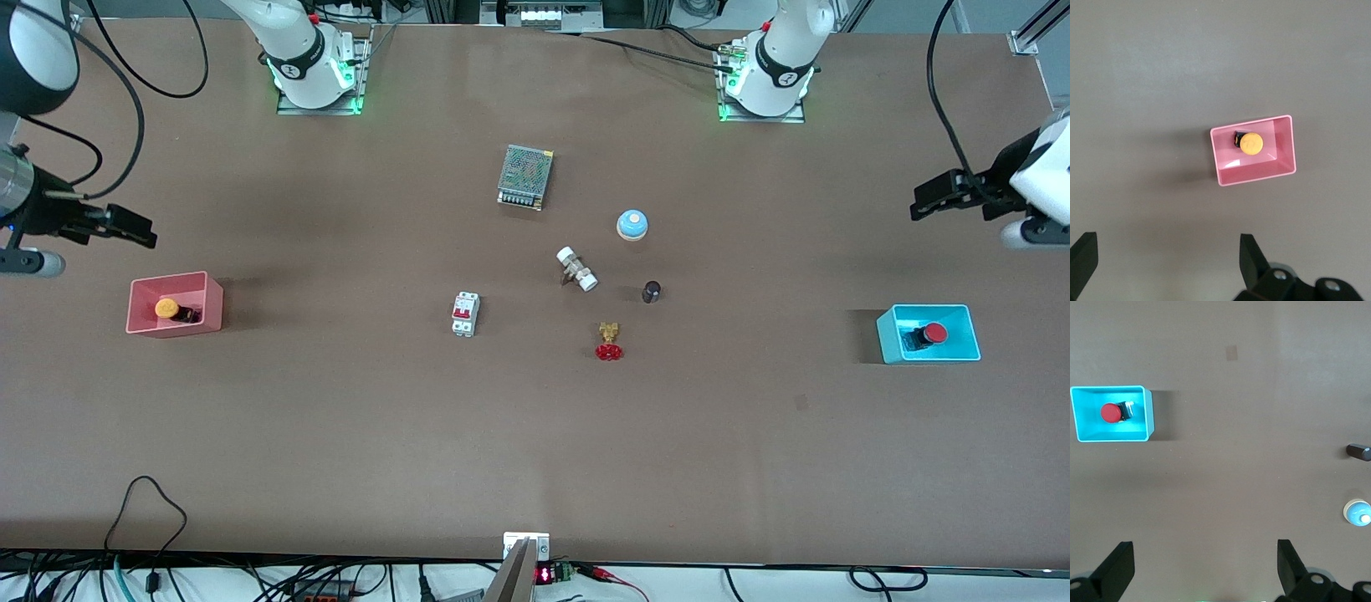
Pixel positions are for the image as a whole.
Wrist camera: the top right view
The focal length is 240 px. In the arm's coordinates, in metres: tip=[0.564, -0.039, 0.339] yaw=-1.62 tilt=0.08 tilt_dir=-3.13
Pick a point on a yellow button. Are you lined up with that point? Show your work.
Yellow button: at (1252, 144)
Going straight down, the gripper lands at: (1179, 148)
Offset right in the image ≈ 0.127 m
Offset up in the image ≈ 0.021 m
Image right, in the arm's axes = (cos(yaw), sin(yaw)) = (cos(-1.62), sin(-1.62)) = (-0.049, -0.999)
Image up, in the arm's axes = (-sin(yaw), cos(yaw)) = (0.999, -0.049)
Move = offset right · image right + offset up · image up = 0.127 · (-0.049, -0.999) + 0.021 · (0.999, -0.049) = (0.015, -0.128) m
New position = tip + move = (0.564, -0.039) + (0.015, -0.128) = (0.579, -0.167) m
Distance to move = √(0.015² + (-0.128)²) = 0.129 m
Lined up (within 0.02 m)? 0.129 ≥ 0.02, so no
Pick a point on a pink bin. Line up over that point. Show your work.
Pink bin: at (1253, 177)
Going straight down, the gripper lands at: (1179, 148)
Offset right in the image ≈ 0.138 m
Offset up in the image ≈ -0.044 m
Image right, in the arm's axes = (cos(yaw), sin(yaw)) = (cos(-1.62), sin(-1.62)) = (-0.049, -0.999)
Image up, in the arm's axes = (-sin(yaw), cos(yaw)) = (0.999, -0.049)
Move = offset right · image right + offset up · image up = 0.138 · (-0.049, -0.999) + (-0.044) · (0.999, -0.049) = (-0.051, -0.136) m
New position = tip + move = (0.564, -0.039) + (-0.051, -0.136) = (0.513, -0.175) m
Distance to move = √((-0.051)² + (-0.136)²) = 0.145 m
Already lined up (within 0.02 m)? 0.145 ≥ 0.02, so no
